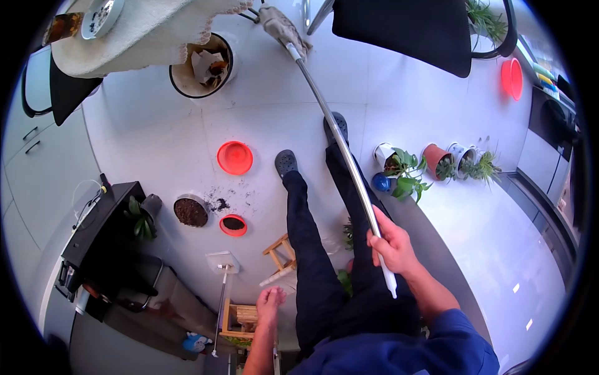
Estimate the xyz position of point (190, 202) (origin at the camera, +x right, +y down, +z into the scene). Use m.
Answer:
(-0.592, 0.108, 0.981)

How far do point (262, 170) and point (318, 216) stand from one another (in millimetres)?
435

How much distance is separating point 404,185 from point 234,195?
866 millimetres

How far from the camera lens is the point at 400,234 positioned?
0.32m

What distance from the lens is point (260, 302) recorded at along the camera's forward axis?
0.47m

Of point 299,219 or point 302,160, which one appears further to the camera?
point 302,160

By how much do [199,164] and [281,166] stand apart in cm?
44.4

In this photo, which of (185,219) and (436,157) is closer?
(436,157)

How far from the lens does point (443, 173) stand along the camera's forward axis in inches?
31.76

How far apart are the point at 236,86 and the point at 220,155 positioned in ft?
1.10

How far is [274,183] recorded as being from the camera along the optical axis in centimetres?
100.9

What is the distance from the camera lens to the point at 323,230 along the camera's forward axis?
118.7 centimetres

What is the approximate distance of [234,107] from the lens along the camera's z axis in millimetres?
796

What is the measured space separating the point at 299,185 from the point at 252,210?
39.0 cm

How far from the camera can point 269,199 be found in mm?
1073

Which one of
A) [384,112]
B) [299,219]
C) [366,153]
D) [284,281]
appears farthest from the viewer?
[284,281]

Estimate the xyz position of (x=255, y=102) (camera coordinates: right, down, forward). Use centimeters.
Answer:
(-17.5, -36.5, 79.9)

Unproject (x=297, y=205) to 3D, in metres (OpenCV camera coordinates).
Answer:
(0.013, 0.088, 0.788)

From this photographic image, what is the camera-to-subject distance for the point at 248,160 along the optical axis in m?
0.88

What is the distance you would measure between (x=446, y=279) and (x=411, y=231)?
0.31 meters

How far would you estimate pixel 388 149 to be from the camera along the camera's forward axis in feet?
2.69

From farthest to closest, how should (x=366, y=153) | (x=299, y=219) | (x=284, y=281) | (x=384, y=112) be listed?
(x=284, y=281) → (x=366, y=153) → (x=384, y=112) → (x=299, y=219)
